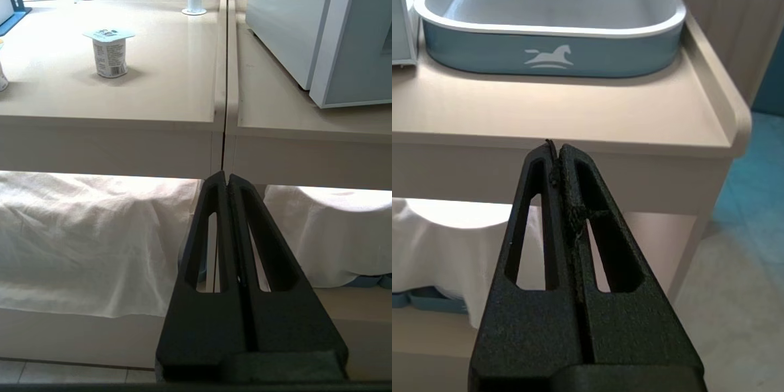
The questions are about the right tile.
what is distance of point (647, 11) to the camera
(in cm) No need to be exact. Approx. 69cm
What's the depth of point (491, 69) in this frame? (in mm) Approx. 519mm
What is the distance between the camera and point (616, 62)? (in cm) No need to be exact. Approx. 53cm
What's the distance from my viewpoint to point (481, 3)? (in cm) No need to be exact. Approx. 69cm
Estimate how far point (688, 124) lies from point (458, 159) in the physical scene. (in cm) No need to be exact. Approx. 25cm
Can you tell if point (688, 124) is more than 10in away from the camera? Yes
